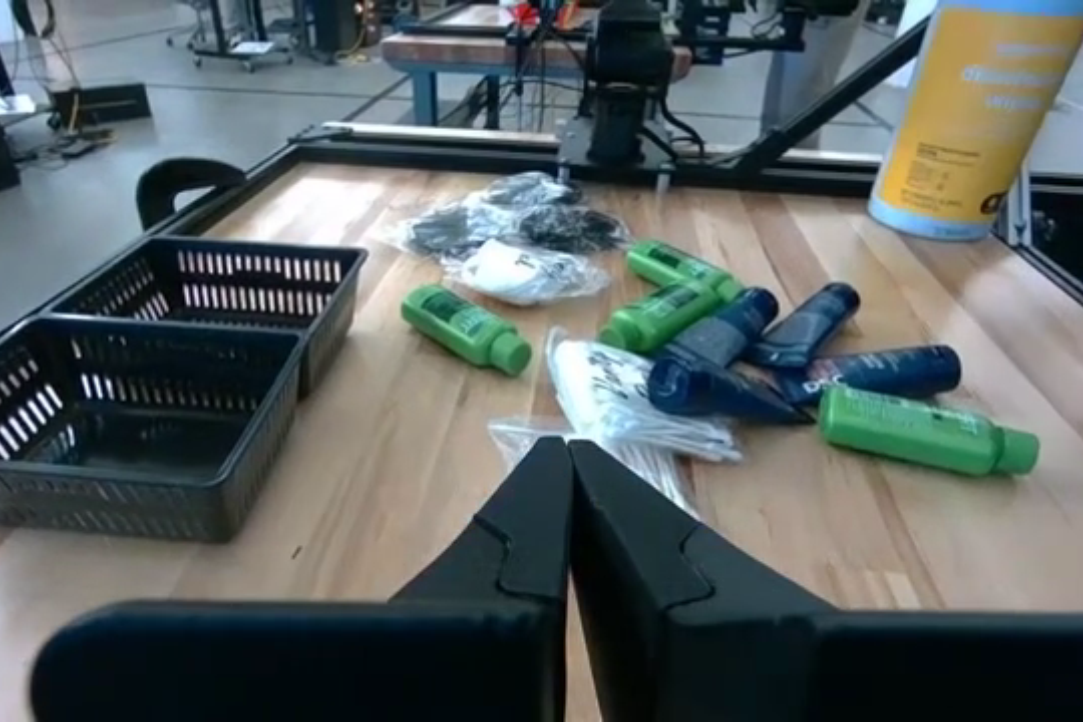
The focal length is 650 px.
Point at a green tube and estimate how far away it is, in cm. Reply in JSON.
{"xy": [937, 438], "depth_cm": 33.8}
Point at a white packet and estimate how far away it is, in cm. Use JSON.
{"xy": [528, 277], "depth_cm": 48.6}
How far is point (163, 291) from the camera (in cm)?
46.1
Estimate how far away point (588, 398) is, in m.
0.34
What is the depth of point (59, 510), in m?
0.28
